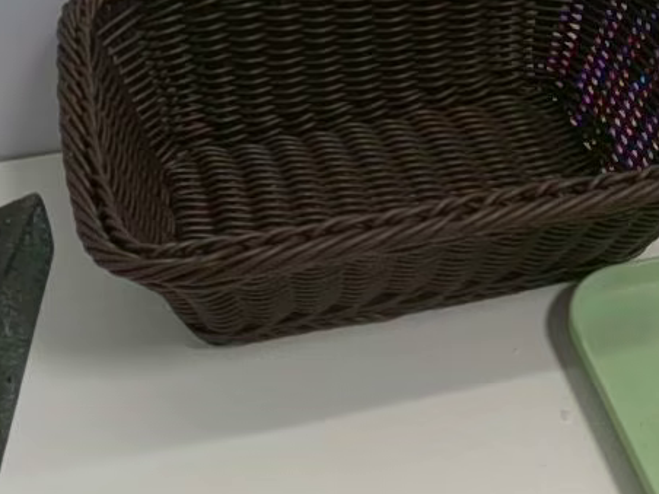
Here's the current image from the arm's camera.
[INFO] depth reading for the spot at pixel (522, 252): 41.9 centimetres
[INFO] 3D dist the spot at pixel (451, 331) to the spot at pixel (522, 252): 5.6 centimetres
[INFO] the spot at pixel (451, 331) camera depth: 45.0 centimetres
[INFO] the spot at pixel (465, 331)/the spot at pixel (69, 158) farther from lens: The spot at pixel (465, 331)
